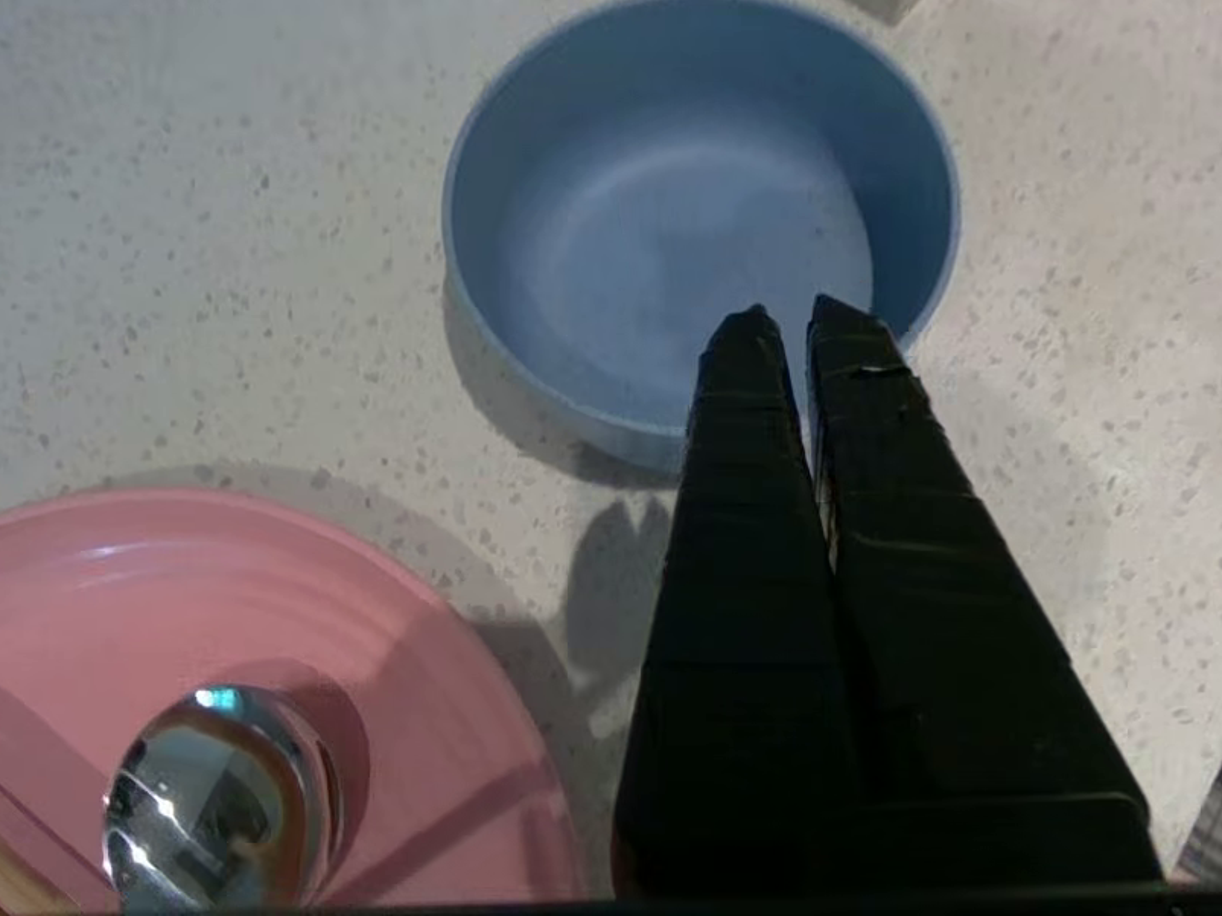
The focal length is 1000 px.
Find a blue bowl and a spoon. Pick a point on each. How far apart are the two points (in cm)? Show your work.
Blue bowl: at (699, 218), depth: about 27.5 cm
Spoon: at (219, 796), depth: about 20.7 cm
Difference across the image: about 16.4 cm
Depth difference = 27.5 - 20.7 = 6.8 cm
Total distance = sqrt(difference across the image^2 + depth difference^2) = sqrt(16.4^2 + 6.8^2) = 17.8 cm
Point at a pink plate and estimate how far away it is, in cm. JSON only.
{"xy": [198, 644], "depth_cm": 23.2}
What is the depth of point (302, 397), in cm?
26.9
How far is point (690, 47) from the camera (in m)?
0.262
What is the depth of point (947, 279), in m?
0.230
